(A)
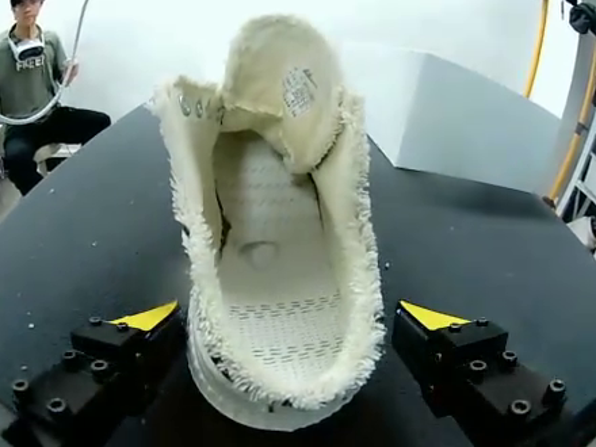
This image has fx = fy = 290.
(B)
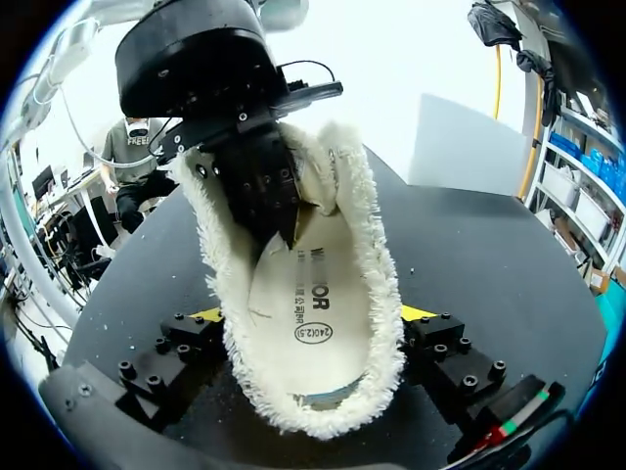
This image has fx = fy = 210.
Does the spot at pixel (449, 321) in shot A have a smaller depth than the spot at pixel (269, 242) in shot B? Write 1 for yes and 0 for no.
1
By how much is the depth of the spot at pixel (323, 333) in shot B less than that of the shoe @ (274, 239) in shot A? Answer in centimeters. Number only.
7.4
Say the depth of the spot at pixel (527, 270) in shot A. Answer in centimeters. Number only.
19.5
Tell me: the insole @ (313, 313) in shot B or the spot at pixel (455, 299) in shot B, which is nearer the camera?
insole @ (313, 313) in shot B
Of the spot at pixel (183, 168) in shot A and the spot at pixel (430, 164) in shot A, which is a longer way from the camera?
spot at pixel (430, 164) in shot A
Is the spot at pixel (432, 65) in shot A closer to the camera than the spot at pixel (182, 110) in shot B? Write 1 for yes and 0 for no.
0
